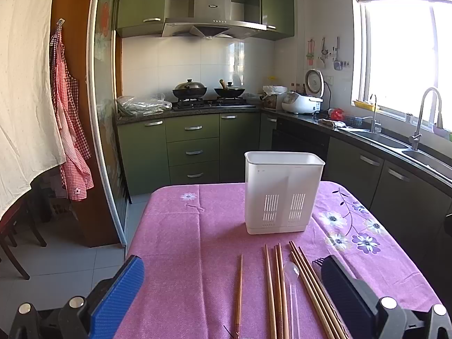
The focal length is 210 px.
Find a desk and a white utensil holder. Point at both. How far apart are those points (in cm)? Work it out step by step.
Desk: at (178, 235), depth: about 43.2 cm
White utensil holder: at (282, 197), depth: about 39.0 cm
Offset in the image plane: about 22.0 cm
Depth offset = 43.2 - 39.0 = 4.2 cm
Distance = sqrt(offset in the image plane^2 + depth offset^2) = sqrt(22.0^2 + 4.2^2) = 22.4 cm
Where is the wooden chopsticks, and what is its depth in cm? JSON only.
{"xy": [277, 304], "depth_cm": 28.9}
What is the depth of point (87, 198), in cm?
111.8
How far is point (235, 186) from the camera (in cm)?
62.0
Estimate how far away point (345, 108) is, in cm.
153.7
